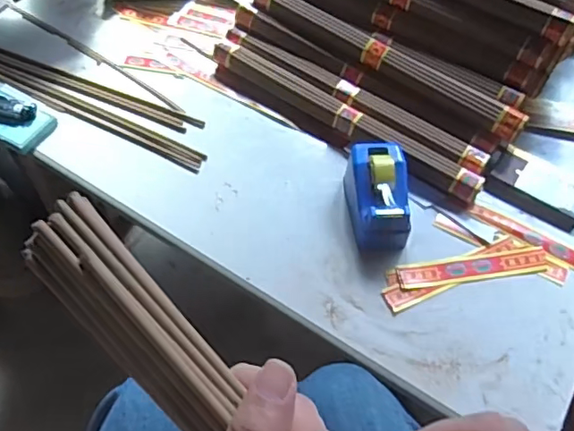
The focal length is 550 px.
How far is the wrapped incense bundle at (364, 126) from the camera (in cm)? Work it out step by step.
Edge pixels: (213, 54), (475, 197)
Actual span ≈ 33.9 cm
Apparent span = √((475 − 213)² + (197 − 54)²) = 298 px
Depth = focal length × actual span ÷ apparent span = 550 × 33.9 ÷ 298 = 62.6 cm
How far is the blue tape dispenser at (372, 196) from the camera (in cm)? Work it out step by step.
Edge pixels: (372, 142), (380, 251)
Actual span ≈ 10.9 cm
Apparent span = √((380 − 372)² + (251 − 142)²) = 109 px
Depth = focal length × actual span ÷ apparent span = 550 × 10.9 ÷ 109 = 55.0 cm
